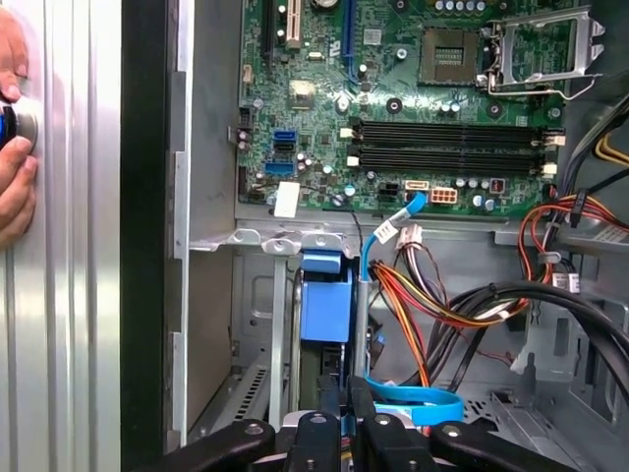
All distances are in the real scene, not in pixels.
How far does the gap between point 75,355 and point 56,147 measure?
0.19 m

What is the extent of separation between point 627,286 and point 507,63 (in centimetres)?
17.1

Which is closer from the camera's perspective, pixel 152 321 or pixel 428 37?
pixel 152 321

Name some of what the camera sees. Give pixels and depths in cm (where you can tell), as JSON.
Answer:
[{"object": "light blue flat cable", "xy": [413, 403]}, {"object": "disk", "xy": [324, 303], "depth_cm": 16.9}]

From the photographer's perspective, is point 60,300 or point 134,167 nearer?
point 134,167

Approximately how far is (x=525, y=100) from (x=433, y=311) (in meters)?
0.18

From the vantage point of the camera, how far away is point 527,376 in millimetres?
315

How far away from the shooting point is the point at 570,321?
0.26 meters

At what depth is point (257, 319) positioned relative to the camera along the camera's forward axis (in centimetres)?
33.1

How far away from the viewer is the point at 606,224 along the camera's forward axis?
0.26 meters

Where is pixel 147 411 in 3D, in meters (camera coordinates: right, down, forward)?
(-0.070, 0.072, 0.162)

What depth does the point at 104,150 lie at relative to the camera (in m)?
0.33

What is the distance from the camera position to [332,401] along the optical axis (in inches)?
5.06

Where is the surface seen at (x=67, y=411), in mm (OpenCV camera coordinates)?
(-231, 159, 358)

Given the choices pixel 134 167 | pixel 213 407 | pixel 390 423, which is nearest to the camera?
pixel 390 423

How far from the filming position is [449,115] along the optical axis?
11.50 inches

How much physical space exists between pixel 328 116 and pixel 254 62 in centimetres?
7.2

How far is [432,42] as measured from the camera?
0.29 meters
